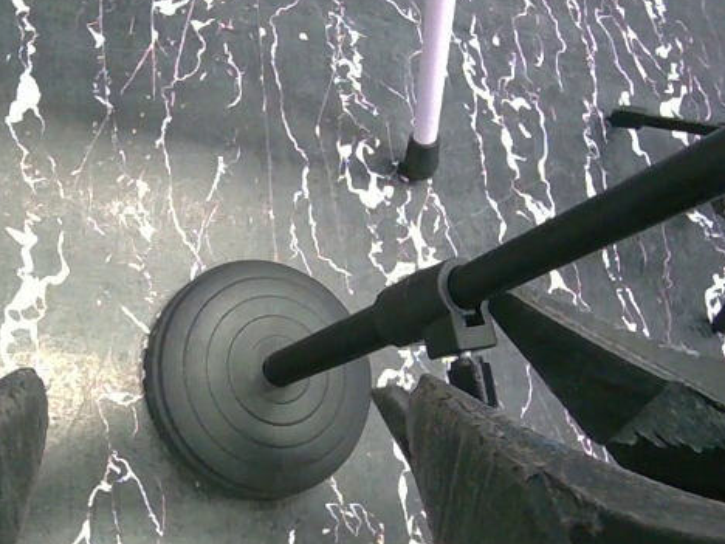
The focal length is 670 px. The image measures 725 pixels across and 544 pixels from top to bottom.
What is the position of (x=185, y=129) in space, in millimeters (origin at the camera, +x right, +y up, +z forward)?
(-91, 74, 338)

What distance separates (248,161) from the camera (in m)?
0.353

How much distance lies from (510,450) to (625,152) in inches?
18.49

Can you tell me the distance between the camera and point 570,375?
0.205 meters

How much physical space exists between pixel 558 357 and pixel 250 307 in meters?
0.156

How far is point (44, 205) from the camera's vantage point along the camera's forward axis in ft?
0.938

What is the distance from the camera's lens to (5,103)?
11.42 inches

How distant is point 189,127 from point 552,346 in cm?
22.0

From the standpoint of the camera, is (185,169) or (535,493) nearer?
(535,493)

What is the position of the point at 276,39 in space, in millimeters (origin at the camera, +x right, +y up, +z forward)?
(-50, 133, 388)

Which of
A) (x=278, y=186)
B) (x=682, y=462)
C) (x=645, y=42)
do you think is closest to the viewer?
(x=682, y=462)

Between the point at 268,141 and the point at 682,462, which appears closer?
the point at 682,462

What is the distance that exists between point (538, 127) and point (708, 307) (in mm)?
180

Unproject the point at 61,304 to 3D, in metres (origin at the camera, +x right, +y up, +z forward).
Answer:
(-0.132, -0.014, 0.277)

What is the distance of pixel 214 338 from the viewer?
0.301 meters

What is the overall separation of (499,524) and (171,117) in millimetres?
286

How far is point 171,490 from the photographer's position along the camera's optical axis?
11.01 inches

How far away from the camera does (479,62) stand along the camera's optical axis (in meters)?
0.475

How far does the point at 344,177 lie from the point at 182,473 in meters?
0.186

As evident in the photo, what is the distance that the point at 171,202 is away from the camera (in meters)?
0.321

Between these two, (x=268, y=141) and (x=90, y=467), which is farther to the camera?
(x=268, y=141)

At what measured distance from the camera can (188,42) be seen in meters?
0.355

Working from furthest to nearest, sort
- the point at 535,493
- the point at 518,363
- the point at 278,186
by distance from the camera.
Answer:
the point at 518,363 → the point at 278,186 → the point at 535,493
